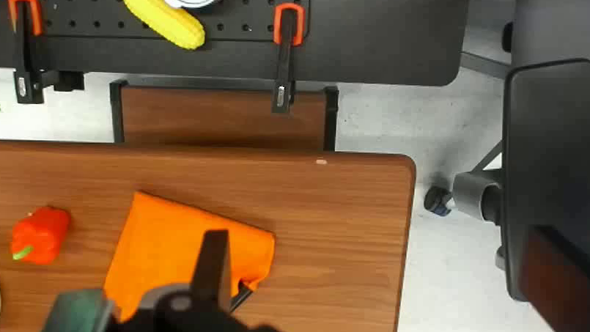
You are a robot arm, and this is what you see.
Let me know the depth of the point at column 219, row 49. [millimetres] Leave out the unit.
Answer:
552
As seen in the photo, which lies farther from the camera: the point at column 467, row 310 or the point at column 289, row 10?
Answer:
point at column 467, row 310
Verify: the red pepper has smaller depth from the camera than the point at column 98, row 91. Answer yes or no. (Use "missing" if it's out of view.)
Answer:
Yes.
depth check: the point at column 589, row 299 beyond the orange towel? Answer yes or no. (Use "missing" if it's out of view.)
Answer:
No.
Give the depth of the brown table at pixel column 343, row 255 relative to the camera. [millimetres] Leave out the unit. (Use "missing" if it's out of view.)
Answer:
578
